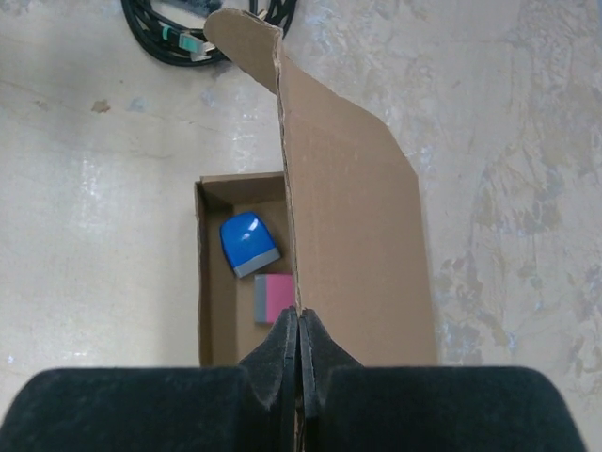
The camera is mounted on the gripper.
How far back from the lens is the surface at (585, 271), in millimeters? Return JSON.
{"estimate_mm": 426}
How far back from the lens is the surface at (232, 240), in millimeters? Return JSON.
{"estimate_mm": 358}
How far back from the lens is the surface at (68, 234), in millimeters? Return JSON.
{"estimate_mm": 372}
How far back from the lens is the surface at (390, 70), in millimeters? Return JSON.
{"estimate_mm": 440}
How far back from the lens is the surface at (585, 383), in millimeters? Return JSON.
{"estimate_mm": 405}
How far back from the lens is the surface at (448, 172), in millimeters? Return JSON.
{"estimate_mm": 427}
